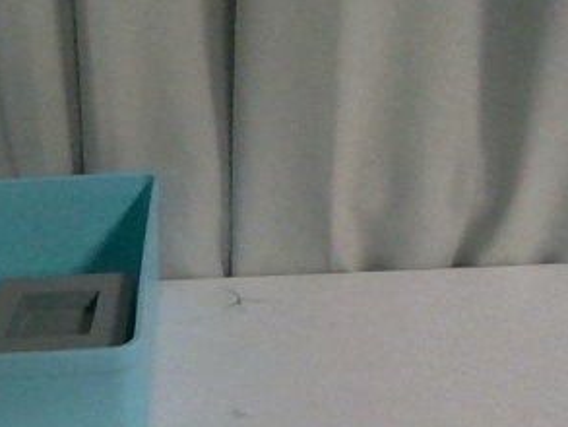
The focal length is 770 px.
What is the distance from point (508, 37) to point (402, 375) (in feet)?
0.854

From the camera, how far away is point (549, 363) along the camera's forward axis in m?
0.550

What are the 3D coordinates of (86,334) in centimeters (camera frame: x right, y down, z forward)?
(-11.3, 6.9, 43.2)

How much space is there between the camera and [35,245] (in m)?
0.601

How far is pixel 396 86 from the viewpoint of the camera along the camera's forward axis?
597 millimetres

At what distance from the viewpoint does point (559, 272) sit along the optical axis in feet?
2.177

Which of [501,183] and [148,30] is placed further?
[501,183]

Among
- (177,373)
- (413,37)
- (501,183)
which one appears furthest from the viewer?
(501,183)

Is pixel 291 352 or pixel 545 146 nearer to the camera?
pixel 291 352

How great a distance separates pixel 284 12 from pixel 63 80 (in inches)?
6.49

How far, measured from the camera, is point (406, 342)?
57.1cm

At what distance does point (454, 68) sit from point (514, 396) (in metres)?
0.243

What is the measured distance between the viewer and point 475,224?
0.668m

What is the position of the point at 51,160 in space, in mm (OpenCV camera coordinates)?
(-177, -40, 583)

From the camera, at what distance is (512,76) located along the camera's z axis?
0.603m

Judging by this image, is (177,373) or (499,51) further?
(499,51)

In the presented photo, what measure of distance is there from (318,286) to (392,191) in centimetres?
9.8

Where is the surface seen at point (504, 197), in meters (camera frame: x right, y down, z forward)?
(0.179, -0.012, 0.648)

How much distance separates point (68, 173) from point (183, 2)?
0.157 metres

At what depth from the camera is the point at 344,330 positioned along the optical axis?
58.3cm

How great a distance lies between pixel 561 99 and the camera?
60.5cm

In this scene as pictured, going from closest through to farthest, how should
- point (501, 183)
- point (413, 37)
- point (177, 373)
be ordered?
point (177, 373), point (413, 37), point (501, 183)

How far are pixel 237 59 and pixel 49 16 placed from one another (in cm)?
13.3
